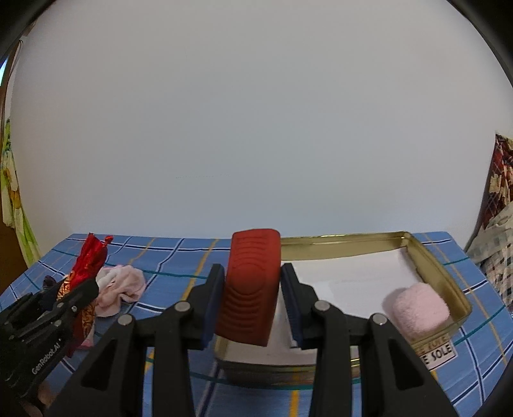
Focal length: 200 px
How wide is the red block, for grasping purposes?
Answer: Something like 1.2 inches.
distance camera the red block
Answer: About 4.2 inches from the camera.
